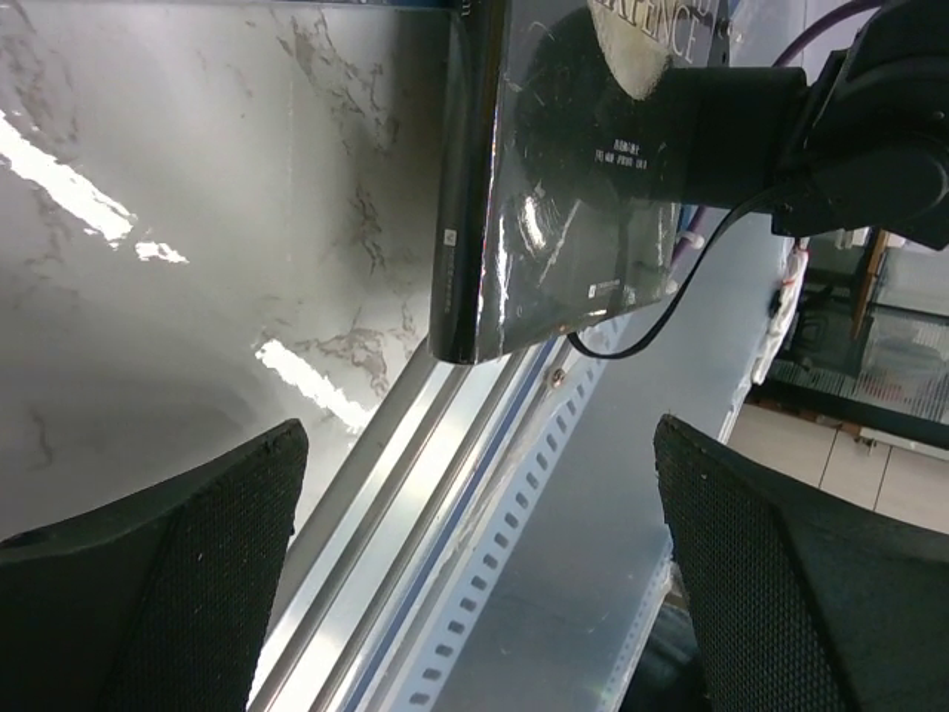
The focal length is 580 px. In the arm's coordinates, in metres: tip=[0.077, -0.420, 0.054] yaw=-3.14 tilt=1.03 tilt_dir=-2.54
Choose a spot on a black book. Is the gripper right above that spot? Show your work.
Black book: pixel (571, 111)
Where the gripper would land: (349, 386)
Error right in the image ~ 0.052 m
Error up in the image ~ 0.077 m
Image right, in the arm's axes = (cos(yaw), sin(yaw)) = (cos(-3.14), sin(-3.14)) = (-1.000, -0.002)
Image up, in the arm's axes = (-sin(yaw), cos(yaw)) = (0.002, -1.000)
Move = error right * image right + error up * image up = 0.052 * (-1.000, -0.002) + 0.077 * (0.002, -1.000) = (-0.052, -0.077) m
New position = tip + move = (0.077, -0.420) + (-0.052, -0.077) = (0.025, -0.497) m
Length of the move = sqrt((-0.052)**2 + (-0.077)**2) = 0.093 m
Lined up (within 0.02 m)? 0.093 >= 0.02, so no
